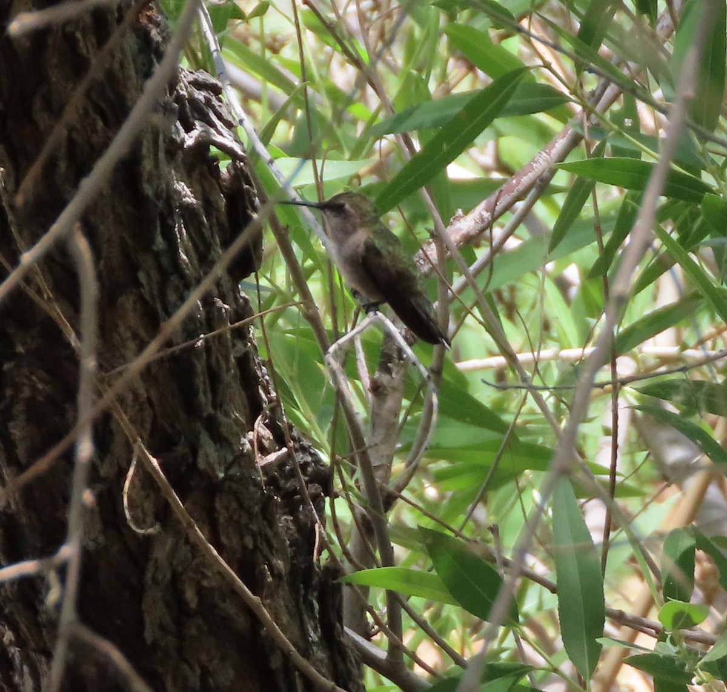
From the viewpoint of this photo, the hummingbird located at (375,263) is 21.2 in away.
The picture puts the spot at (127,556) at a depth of 13.8 in.
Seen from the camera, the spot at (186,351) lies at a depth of 13.8 in.
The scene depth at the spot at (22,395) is 13.3 in.
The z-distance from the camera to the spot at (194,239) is 14.0 in.
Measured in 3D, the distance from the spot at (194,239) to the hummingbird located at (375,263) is 7.5 in.
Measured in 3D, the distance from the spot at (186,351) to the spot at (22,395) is 1.7 in.
